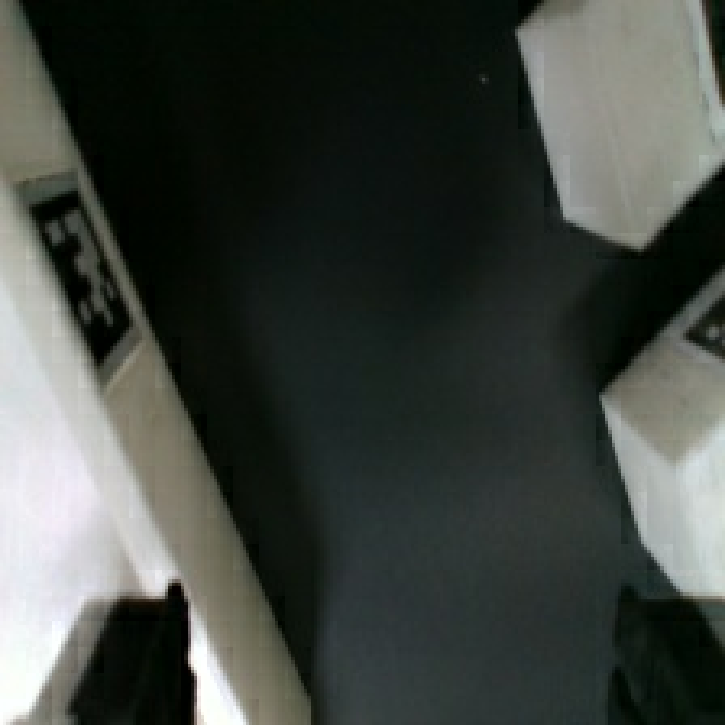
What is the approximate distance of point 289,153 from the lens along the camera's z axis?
0.392ft

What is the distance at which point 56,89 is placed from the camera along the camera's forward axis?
111 millimetres

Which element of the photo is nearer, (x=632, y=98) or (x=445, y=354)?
(x=632, y=98)

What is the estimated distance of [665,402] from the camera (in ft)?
0.394

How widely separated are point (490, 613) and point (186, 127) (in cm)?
10.7

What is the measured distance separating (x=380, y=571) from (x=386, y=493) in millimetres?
13

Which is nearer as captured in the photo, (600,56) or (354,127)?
(600,56)

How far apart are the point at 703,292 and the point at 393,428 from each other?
3.26 inches

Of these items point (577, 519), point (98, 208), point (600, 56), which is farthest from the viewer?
point (577, 519)

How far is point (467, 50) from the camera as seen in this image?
121 mm

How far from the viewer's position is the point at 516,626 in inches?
5.74

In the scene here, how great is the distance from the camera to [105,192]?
0.115 m

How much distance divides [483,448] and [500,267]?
28 mm

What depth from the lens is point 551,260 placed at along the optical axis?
0.131m

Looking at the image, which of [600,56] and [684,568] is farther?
[684,568]

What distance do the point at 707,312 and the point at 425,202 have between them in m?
0.072

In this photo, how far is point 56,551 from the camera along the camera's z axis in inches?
4.93

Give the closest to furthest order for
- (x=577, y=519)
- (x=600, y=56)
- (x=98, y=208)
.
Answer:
(x=600, y=56) < (x=98, y=208) < (x=577, y=519)

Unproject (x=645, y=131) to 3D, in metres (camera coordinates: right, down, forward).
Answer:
(0.052, -0.024, 0.097)

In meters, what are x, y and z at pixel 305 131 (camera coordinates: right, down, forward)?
(-0.014, -0.030, 0.119)

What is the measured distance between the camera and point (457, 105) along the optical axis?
123mm

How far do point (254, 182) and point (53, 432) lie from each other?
0.058 metres

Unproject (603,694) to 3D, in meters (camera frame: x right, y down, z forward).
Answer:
(0.070, 0.056, 0.153)
